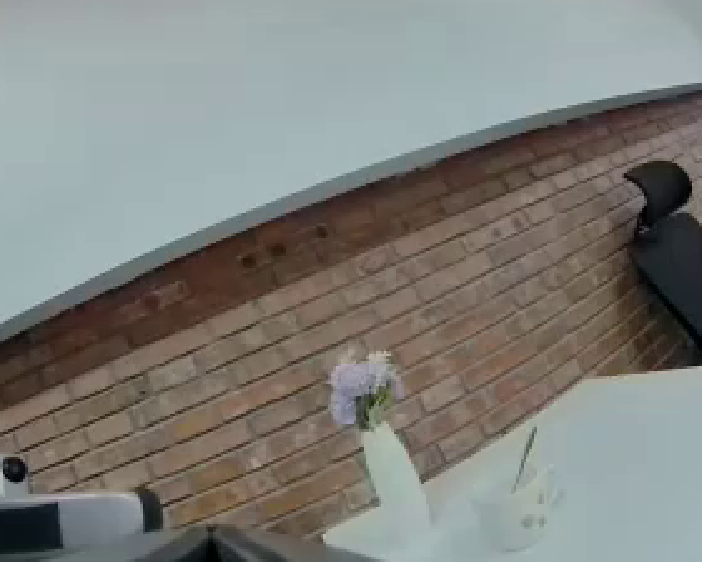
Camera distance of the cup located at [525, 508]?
46.8 centimetres
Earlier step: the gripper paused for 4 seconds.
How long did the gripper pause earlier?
The gripper paused for 4 seconds.
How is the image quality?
The image is soft and slightly blurry, with washed-out white areas.
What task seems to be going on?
Unclear, perhaps tabletop handling
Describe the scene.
A tilted view shows a brick wall with a large pale, smooth surface above it. Below, a white vase of light purple flowers and a white cup with a thin stick in it stand on a white surface. A black chair is at the right, and part of a white and black device is at the lower left.
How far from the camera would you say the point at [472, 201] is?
111.0 centimetres
